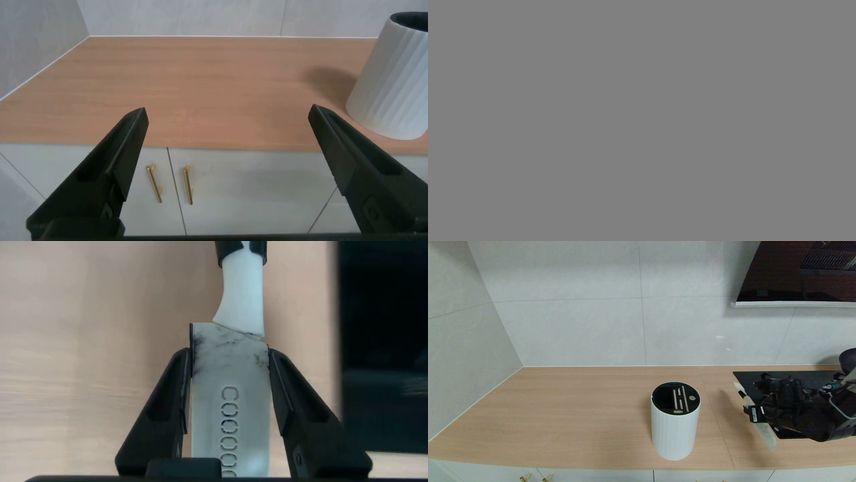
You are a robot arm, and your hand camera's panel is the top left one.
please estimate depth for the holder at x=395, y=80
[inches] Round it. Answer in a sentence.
Measured from the camera, the holder at x=395, y=80 is 15 in away.
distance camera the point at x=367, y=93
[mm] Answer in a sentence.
The point at x=367, y=93 lies at roughly 444 mm from the camera.
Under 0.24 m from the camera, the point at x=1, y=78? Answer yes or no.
no
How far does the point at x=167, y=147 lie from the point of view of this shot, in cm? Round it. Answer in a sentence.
Relative to the camera, the point at x=167, y=147 sits at a depth of 47 cm.
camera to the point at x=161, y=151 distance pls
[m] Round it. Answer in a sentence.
The distance from the camera to the point at x=161, y=151 is 0.48 m.
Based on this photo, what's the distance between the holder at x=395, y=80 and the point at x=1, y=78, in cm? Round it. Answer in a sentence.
Measured in 3D, the distance from the holder at x=395, y=80 to the point at x=1, y=78 is 92 cm.
